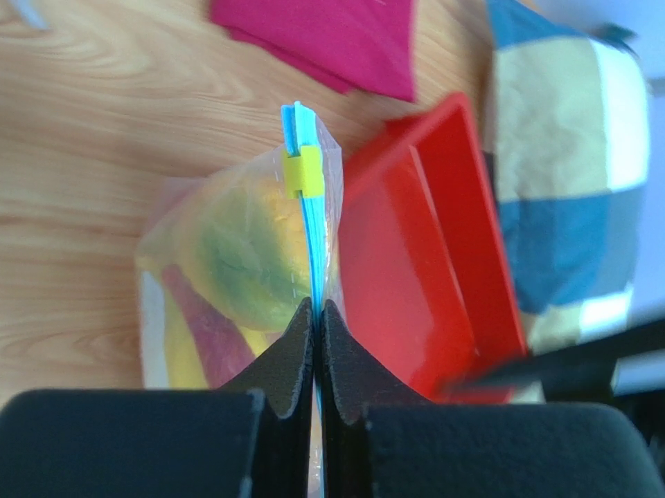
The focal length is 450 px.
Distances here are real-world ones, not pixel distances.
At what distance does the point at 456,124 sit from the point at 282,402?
469 mm

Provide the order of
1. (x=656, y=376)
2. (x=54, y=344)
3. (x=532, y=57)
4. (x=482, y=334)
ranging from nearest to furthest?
(x=656, y=376) → (x=54, y=344) → (x=532, y=57) → (x=482, y=334)

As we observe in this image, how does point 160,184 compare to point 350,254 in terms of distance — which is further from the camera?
point 350,254

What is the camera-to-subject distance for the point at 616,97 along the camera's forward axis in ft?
1.96

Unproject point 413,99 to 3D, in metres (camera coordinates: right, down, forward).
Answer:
(0.083, -0.155, 0.468)

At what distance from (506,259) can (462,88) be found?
242 mm

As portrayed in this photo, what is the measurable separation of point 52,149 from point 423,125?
30.8 cm

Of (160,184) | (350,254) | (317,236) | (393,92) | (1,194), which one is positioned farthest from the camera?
(350,254)

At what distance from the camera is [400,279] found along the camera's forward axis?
22.03 inches

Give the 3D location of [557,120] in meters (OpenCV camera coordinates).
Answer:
(0.284, -0.163, 0.575)

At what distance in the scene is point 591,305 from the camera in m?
0.65

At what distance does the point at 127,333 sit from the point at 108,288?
39 millimetres

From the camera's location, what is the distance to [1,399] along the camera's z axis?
0.28 m

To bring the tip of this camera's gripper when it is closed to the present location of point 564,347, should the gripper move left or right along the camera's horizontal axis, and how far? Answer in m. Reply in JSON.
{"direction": "right", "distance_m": 0.127}

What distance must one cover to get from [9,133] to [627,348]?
369 millimetres

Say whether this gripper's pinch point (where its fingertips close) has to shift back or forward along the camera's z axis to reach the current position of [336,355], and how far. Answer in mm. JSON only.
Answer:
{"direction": "back", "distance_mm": 51}

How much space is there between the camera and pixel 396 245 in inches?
21.46

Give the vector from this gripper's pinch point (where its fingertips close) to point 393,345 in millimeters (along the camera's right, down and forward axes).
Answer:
(81, 101, 416)

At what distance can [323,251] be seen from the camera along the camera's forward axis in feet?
0.44

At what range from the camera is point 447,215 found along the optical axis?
57.9 cm

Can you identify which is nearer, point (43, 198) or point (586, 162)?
point (43, 198)

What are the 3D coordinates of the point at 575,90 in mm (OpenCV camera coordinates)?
(303, -198, 565)

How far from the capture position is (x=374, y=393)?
7.8 centimetres

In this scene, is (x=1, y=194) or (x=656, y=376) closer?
(x=656, y=376)

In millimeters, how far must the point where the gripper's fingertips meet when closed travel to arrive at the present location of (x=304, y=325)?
29

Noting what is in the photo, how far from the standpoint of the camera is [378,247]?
522 millimetres

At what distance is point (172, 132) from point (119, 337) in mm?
161
